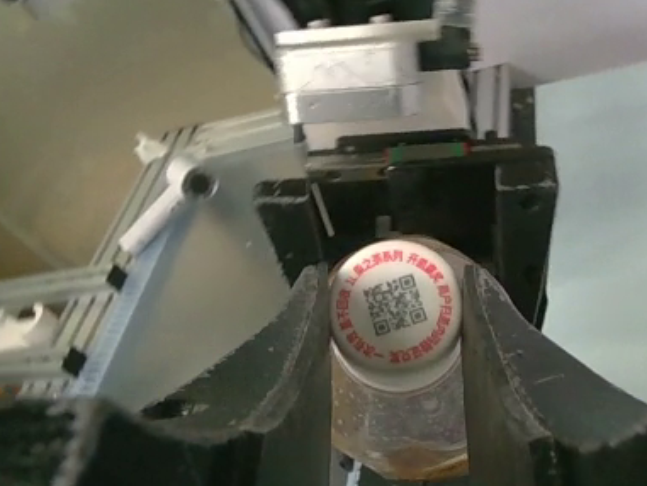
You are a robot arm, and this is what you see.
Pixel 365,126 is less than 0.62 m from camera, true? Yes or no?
yes
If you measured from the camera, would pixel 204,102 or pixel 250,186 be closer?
pixel 250,186
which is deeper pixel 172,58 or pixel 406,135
pixel 172,58
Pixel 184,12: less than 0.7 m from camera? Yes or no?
no
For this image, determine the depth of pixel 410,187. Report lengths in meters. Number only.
0.259
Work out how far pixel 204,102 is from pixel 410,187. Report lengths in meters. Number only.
0.866
